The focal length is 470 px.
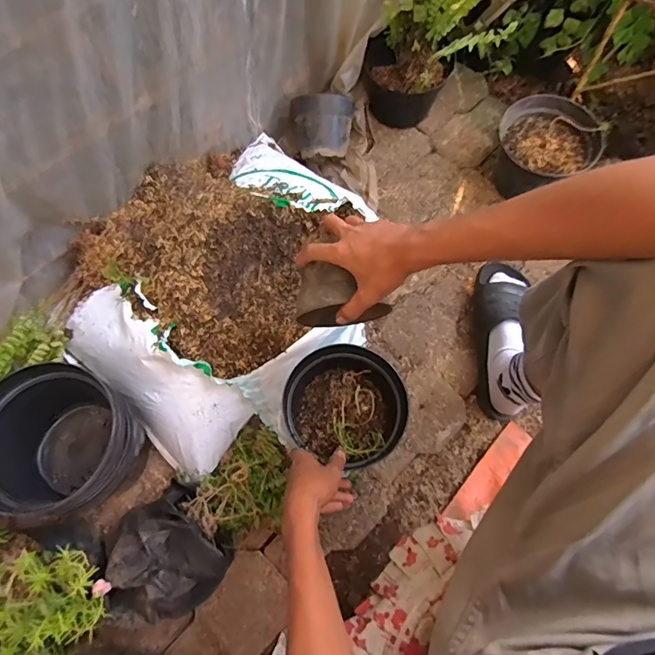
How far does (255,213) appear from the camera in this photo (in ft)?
2.438

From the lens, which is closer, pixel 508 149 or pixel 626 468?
pixel 626 468

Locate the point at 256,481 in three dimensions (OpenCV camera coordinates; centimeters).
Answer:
(-10.6, 22.9, 70.8)

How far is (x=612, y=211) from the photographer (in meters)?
0.339

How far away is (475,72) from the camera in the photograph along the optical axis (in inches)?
39.67

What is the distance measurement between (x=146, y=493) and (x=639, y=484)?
63.3cm

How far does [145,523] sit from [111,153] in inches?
20.39

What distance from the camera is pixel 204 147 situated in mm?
845

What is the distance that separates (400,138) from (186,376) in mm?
664

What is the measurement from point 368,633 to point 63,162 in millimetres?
716

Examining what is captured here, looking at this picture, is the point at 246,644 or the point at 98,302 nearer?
the point at 246,644

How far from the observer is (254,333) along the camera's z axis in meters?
0.697

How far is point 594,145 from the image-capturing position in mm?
839

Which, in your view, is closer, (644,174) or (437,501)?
(644,174)

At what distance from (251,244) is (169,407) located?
290mm

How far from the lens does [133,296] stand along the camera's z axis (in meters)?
0.701

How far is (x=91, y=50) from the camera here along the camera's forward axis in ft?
1.914

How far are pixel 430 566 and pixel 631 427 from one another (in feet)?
1.005

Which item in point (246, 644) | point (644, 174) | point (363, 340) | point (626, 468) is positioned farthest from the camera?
point (363, 340)

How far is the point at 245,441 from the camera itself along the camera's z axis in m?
0.746

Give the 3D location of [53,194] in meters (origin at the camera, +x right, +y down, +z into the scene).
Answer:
(-0.397, -0.193, 0.686)

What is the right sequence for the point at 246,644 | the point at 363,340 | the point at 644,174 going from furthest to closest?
1. the point at 363,340
2. the point at 246,644
3. the point at 644,174

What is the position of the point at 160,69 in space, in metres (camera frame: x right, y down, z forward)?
(-0.234, -0.362, 0.664)
